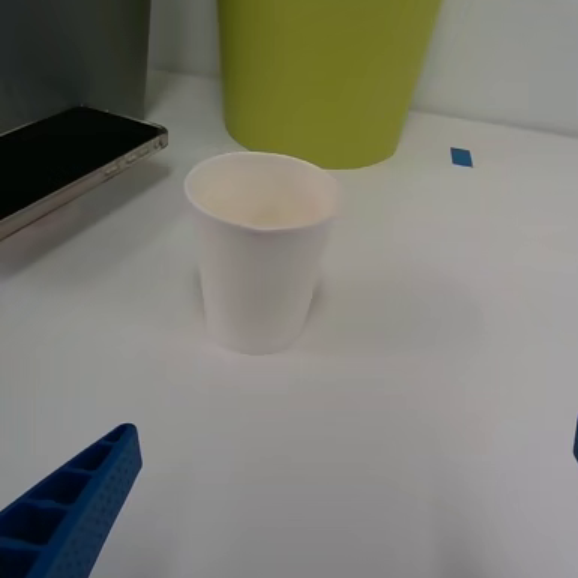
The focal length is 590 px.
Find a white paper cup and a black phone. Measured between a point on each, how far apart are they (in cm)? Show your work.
White paper cup: at (261, 237), depth ≈ 24.7 cm
Black phone: at (41, 167), depth ≈ 34.1 cm
Difference across the image ≈ 15.2 cm
Depth difference = 34.1 - 24.7 = 9.4 cm
Distance = sqrt(difference across the image^2 + depth difference^2) = sqrt(15.2^2 + 9.4^2) = 17.9 cm
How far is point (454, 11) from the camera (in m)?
0.569
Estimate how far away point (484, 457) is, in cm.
26.9
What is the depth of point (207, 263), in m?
0.269
